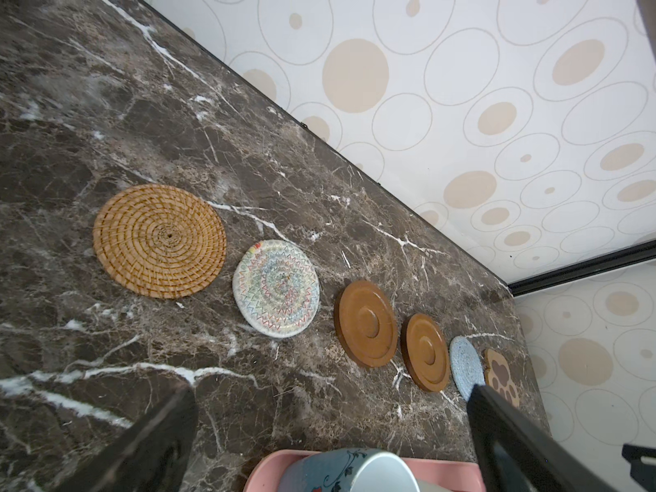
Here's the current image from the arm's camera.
| larger camera distance the spot at (x=559, y=28) or the rattan coaster at (x=159, y=240) | The spot at (x=559, y=28) |
| direct distance the spot at (x=299, y=398)–the rattan coaster at (x=159, y=240) | 197 millimetres |
| which farther the spot at (x=299, y=398) or the spot at (x=610, y=101) | The spot at (x=610, y=101) |
| the spot at (x=249, y=374) camera distance | 262 millimetres |
| straight-line distance the spot at (x=249, y=374) to the spot at (x=312, y=384) | 73 millimetres |
| depth at the spot at (x=373, y=35) | 389 millimetres |
| camera-to-spot at (x=127, y=367) distance | 210 millimetres |
| the spot at (x=312, y=384) range from camera | 299 millimetres |
